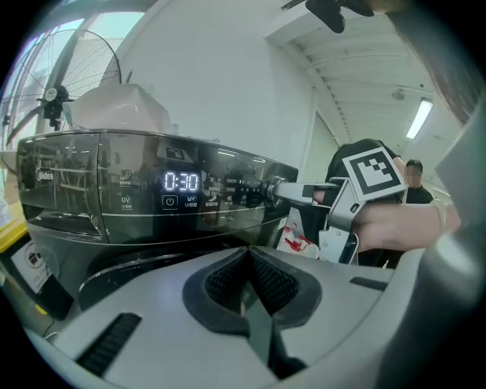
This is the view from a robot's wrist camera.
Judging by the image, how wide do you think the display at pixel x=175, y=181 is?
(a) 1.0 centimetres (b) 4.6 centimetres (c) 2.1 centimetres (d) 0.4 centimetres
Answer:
(c) 2.1 centimetres
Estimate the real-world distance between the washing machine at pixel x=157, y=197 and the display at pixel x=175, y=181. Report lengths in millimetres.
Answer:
27 millimetres
